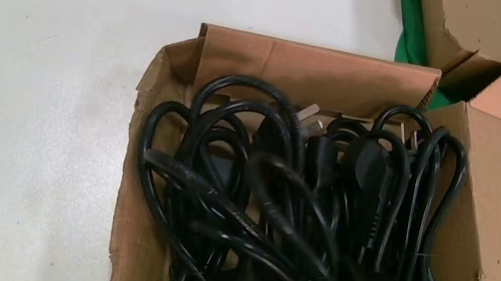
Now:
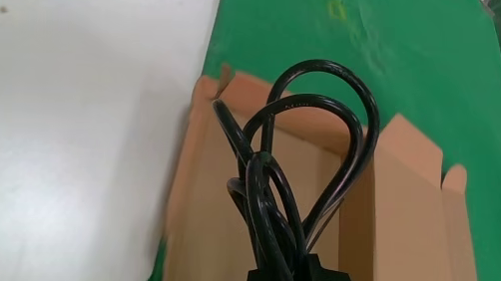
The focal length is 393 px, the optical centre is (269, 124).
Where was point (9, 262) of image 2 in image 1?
[296, 12]
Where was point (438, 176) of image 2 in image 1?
out of view
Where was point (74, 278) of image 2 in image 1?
[346, 27]
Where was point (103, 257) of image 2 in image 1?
[363, 13]
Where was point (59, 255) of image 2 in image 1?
[330, 9]
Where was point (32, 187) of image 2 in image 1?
out of view
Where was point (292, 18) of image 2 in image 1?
out of view
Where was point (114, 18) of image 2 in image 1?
out of view
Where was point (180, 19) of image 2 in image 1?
out of view
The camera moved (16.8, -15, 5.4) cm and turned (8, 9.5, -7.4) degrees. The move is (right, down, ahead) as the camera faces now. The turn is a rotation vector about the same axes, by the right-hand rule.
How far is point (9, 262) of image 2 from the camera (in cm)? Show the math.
Same point in image 1: (296, 12)
Lens distortion: small
Without the rotation = (296, 12) rotated by (-8, -9.5, 7.4) degrees = (241, 70)
Parallax in x = 241 − 9 = 232 px
Pixels from centre = 241 − 269 = -28 px
Depth = (focal length × move right − pixels from centre × move ahead) ÷ parallax = (393 × 16.8 − (-28) × 5.4) ÷ 232 = (6602.4 − (-151.2)) ÷ 232 = 6753.6 ÷ 232 = 29.1 cm
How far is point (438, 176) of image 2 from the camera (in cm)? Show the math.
Same point in image 1: out of view, so can't triangulate
Depth by eye ≈ 54.2 cm
